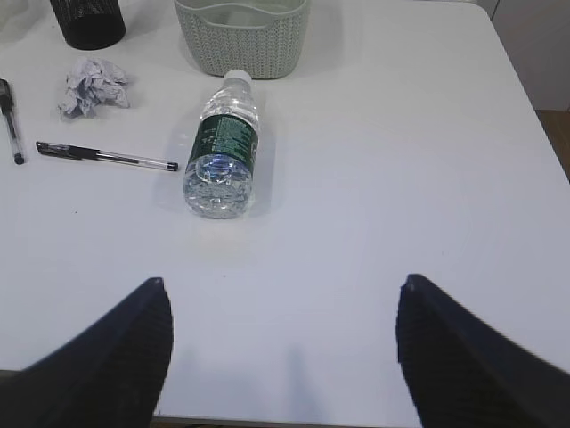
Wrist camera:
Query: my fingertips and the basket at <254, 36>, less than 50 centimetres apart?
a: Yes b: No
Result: a: Yes
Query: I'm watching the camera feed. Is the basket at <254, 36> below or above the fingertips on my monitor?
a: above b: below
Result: a: above
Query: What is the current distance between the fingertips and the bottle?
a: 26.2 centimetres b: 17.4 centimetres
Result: a: 26.2 centimetres
